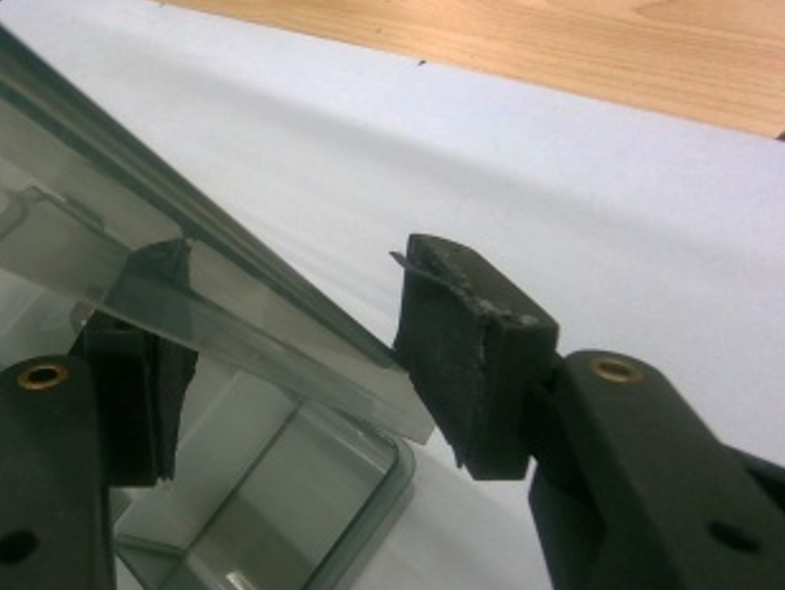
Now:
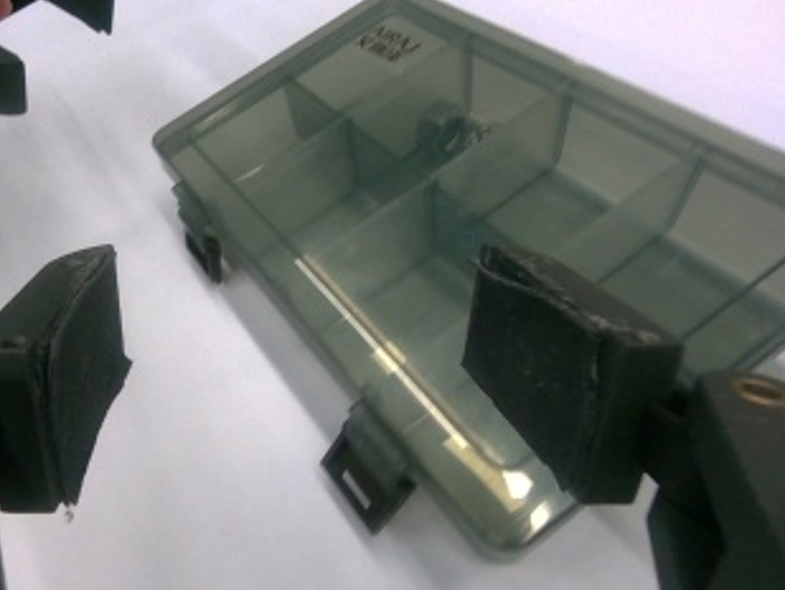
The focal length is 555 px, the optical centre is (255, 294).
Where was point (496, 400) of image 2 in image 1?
on the gripper
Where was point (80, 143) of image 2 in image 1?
out of view
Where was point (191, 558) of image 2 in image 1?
out of view
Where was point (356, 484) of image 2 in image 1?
out of view
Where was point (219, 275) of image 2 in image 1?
out of view
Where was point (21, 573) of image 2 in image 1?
out of view
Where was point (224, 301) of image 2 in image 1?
out of view
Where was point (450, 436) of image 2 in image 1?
out of view
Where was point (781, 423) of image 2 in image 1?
on the gripper
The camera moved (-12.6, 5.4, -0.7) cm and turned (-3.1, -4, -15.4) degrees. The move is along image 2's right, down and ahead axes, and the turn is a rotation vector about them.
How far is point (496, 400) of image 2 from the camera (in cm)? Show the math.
Same point in image 1: it moves with the camera, so can't triangulate
Estimated depth ~ 9.7 cm
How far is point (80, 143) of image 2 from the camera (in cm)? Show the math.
Same point in image 1: out of view, so can't triangulate
Estimated depth ~ 33.1 cm
